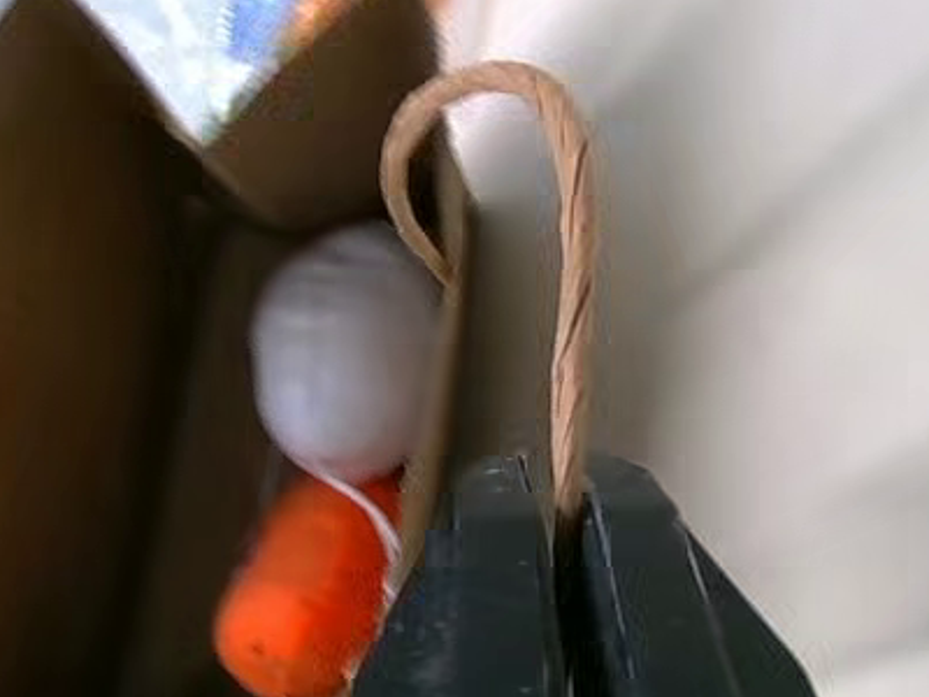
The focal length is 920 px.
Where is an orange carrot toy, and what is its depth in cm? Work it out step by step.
Location: (300, 612)
Endpoints: (256, 695), (358, 506)
Apparent size = √((358 − 256)² + (695 − 506)²) = 215 px
Real size ≈ 5.8 cm
Depth = focal length × real size / apparent size = 920 × 5.8 / 215 = 24.8 cm
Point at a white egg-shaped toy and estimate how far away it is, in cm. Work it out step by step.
Location: (347, 312)
Endpoints: (323, 473), (360, 227)
Apparent size = √((360 − 323)² + (473 − 227)²) = 249 px
Real size ≈ 7.2 cm
Depth = focal length × real size / apparent size = 920 × 7.2 / 249 = 26.6 cm
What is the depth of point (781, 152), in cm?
19.6
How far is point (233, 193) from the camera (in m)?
0.30
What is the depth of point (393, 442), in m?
0.25
